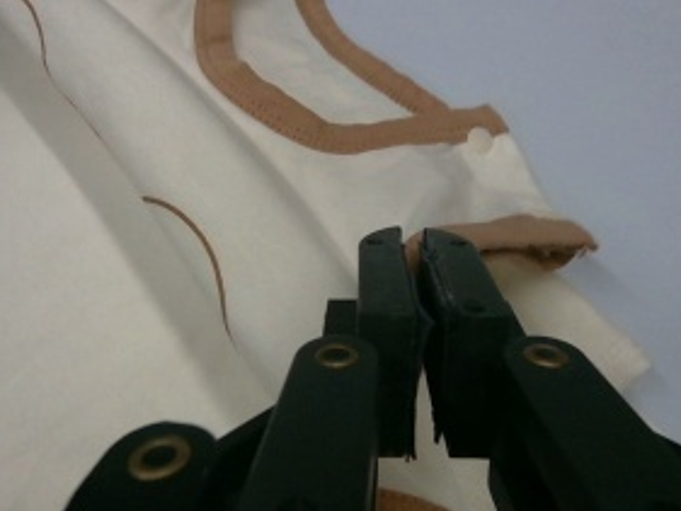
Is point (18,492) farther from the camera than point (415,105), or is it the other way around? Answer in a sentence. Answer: Point (415,105) is more distant.
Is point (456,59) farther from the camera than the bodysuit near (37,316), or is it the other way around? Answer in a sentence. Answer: Point (456,59) is more distant.
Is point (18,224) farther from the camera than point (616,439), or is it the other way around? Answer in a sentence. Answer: Point (18,224) is more distant.
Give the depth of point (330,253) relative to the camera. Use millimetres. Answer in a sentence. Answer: Its depth is about 143 mm.
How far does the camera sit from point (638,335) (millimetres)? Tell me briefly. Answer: Maybe 149 mm.
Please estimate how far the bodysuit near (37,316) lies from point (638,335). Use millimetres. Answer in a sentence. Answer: My estimate is 179 mm.
